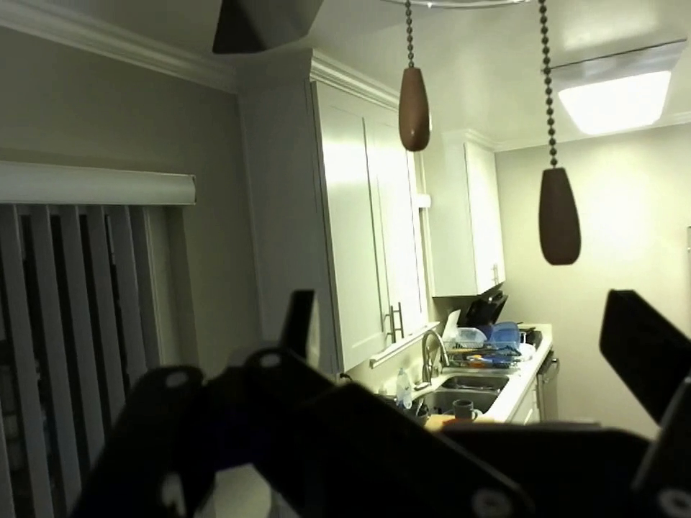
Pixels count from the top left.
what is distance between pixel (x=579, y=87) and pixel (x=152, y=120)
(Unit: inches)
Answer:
About 67.7in
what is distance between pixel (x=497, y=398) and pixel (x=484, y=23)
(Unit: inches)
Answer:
About 76.5in
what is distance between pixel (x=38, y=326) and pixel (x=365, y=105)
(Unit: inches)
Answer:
About 53.7in
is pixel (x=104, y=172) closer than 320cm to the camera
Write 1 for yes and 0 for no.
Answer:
1
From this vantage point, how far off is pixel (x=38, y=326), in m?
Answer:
About 1.315m
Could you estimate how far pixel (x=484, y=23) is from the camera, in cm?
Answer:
About 173.2cm
